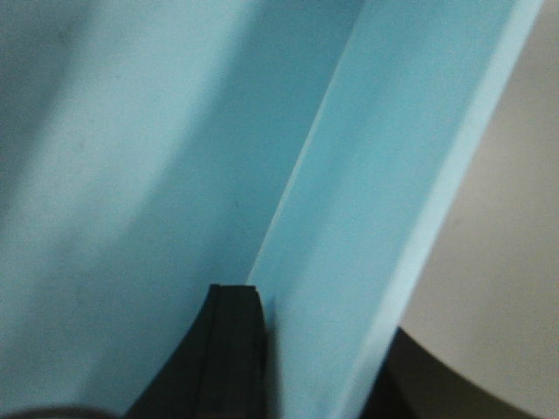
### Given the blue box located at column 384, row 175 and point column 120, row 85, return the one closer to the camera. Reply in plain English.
Looks like the blue box located at column 384, row 175.

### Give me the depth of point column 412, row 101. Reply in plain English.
Looks like 9.2 centimeters.

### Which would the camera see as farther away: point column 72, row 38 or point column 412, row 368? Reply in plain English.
Point column 72, row 38 is deeper.

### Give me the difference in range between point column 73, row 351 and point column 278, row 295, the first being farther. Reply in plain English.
4.3 centimeters more distance.

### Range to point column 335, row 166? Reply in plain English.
About 12.7 centimeters.

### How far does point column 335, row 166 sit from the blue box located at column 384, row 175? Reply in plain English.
Around 4.1 centimeters.

